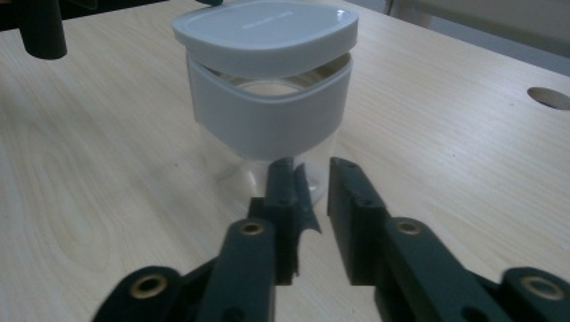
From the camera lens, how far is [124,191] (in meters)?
0.215

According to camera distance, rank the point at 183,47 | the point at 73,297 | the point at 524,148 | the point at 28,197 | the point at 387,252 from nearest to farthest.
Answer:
the point at 387,252, the point at 73,297, the point at 28,197, the point at 524,148, the point at 183,47

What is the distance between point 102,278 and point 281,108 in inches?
5.74

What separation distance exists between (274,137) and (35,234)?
0.174 m

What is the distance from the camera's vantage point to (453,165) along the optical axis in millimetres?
252

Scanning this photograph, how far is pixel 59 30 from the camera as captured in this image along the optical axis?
20.1 cm

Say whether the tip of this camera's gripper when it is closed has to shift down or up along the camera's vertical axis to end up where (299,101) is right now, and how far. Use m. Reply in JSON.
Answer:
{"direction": "up", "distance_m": 0.033}

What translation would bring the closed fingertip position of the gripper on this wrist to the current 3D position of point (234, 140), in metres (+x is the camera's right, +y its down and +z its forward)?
(-0.034, -0.017, 0.034)

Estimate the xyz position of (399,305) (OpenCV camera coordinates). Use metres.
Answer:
(0.025, 0.031, 0.063)

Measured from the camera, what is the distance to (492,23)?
4.609 feet

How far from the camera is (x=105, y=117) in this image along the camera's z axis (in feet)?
0.901

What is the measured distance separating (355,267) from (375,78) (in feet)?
1.035

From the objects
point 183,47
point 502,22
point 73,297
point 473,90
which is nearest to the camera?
point 73,297

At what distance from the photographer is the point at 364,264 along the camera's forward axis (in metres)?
0.077

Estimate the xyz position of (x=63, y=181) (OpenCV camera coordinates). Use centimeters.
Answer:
(-16.6, 1.6, 21.9)

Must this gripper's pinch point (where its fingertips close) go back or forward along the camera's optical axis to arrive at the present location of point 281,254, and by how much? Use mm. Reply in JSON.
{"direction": "back", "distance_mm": 36}

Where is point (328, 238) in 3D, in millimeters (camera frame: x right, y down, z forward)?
(29, 52, 196)

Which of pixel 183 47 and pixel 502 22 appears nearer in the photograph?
pixel 183 47

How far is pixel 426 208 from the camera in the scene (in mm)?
218

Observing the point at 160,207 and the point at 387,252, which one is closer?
the point at 387,252

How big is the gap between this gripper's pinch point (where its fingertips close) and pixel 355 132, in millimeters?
179

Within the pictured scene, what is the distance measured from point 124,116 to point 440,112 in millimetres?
320

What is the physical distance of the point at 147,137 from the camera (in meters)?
0.258

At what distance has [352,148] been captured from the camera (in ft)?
0.857

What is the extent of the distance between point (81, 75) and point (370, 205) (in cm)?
37.0

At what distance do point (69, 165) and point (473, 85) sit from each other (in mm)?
431

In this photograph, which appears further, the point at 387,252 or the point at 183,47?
the point at 183,47
